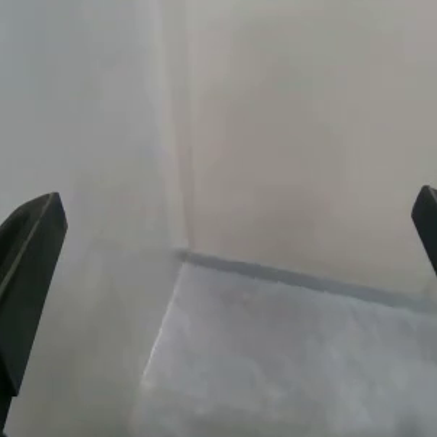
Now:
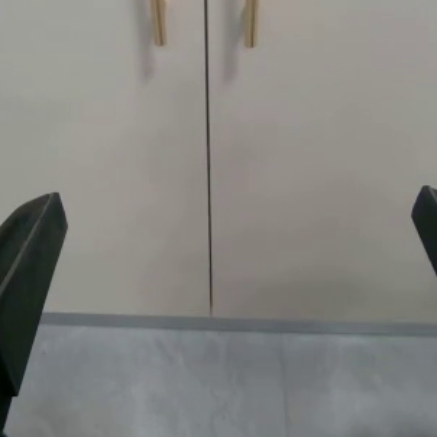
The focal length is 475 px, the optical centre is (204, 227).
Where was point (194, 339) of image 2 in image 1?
[386, 313]
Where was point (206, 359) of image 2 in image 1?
[398, 333]
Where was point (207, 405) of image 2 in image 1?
[400, 376]
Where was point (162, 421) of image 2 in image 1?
[359, 383]
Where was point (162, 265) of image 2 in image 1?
[404, 246]
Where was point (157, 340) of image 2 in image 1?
[351, 308]
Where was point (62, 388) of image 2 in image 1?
[266, 338]
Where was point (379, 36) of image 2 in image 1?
out of view
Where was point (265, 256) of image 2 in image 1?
out of view
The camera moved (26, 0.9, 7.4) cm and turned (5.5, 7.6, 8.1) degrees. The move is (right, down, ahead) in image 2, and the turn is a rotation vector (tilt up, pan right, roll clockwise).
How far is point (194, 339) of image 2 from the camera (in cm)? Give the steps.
Match in image 1: (386, 313)
Lens distortion: small
With the camera's turn undone = (386, 313) rotated by (-5.5, -7.6, -8.1) degrees = (333, 334)
Parallax in x = 333 − 194 = 139 px
Pixels from centre = 333 − 204 = 129 px
Depth = (focal length × move right − pixels from centre × move ahead) ÷ parallax = (475 × 26 − 129 × 7.4) ÷ 139 = (12350 − 954.6) ÷ 139 = 11395.4 ÷ 139 = 82.0 cm
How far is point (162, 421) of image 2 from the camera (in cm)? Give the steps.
Match in image 1: (359, 383)
Lens distortion: small
With the camera's turn undone = (359, 383) rotated by (-5.5, -7.6, -8.1) degrees = (319, 409)
Parallax in x = 319 − 162 = 157 px
Pixels from centre = 319 − 204 = 115 px
Depth = (focal length × move right − pixels from centre × move ahead) ÷ parallax = (475 × 26 − 115 × 7.4) ÷ 157 = (12350 − 851) ÷ 157 = 11499 ÷ 157 = 73.2 cm
